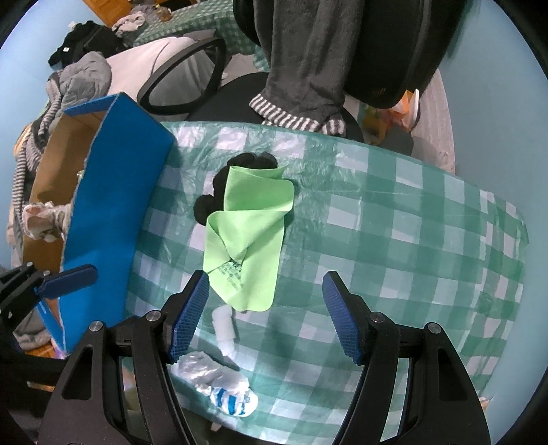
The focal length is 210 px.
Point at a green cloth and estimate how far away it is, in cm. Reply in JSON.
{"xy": [247, 240], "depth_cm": 18.6}
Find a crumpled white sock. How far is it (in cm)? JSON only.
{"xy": [219, 383], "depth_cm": 16.1}
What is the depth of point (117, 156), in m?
0.175
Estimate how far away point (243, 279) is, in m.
0.195
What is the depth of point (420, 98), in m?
0.676
